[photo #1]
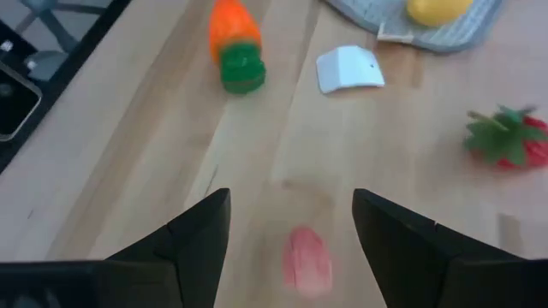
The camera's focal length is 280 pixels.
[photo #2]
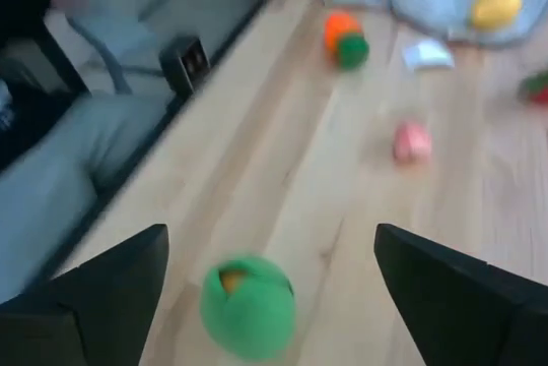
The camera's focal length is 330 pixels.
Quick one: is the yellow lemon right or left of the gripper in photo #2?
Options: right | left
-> right
